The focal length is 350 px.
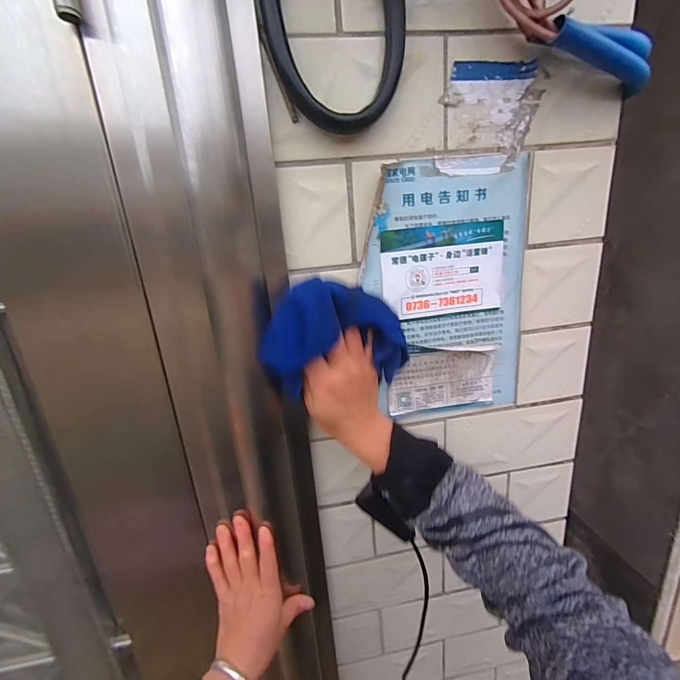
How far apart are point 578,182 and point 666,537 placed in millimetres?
1557

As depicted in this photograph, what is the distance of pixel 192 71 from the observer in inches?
11.10

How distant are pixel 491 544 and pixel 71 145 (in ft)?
1.662

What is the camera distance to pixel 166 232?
32.6cm

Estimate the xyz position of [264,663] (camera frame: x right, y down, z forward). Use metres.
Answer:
(-0.082, 0.351, 0.380)

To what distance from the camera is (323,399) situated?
1.166ft

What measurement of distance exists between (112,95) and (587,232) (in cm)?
50.6

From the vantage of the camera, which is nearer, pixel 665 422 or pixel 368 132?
pixel 368 132

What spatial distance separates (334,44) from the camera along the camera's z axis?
32.2 cm

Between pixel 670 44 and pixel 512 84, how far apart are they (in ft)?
4.142

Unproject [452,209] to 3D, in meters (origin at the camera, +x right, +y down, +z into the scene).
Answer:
(0.123, -0.142, 0.383)

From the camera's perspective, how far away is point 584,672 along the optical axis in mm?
246

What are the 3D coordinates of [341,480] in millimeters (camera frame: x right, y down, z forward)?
(2, 186, 464)

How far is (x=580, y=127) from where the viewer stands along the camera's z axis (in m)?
0.380

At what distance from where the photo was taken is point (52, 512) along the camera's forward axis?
415 mm

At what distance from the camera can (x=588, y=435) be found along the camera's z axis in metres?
1.425

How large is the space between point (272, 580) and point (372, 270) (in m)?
0.379

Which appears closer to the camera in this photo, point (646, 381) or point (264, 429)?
point (264, 429)

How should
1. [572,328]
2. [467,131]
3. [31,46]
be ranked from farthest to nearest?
[572,328], [467,131], [31,46]

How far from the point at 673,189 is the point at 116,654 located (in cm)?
171.6

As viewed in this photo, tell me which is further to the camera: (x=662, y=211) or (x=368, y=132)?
(x=662, y=211)

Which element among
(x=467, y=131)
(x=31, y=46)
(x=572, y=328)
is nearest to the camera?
(x=31, y=46)

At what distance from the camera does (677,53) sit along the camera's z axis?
41.15 inches
